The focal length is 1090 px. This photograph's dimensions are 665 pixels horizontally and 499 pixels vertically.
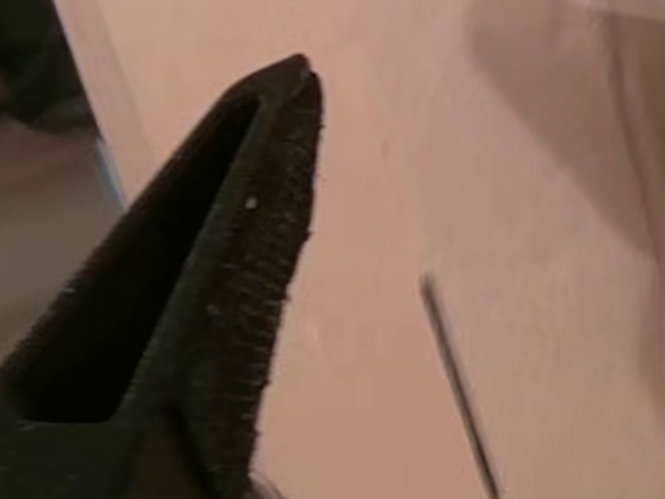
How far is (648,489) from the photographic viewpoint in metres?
0.153

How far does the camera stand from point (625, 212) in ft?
0.454

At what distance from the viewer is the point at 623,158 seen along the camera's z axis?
13.5 centimetres

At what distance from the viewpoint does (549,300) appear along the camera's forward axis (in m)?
0.151

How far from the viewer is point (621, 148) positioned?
13.5 centimetres

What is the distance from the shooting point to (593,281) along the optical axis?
0.145 meters

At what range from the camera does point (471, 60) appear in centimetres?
14.3

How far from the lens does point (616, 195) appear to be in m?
0.138

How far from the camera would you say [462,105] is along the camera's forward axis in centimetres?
14.7
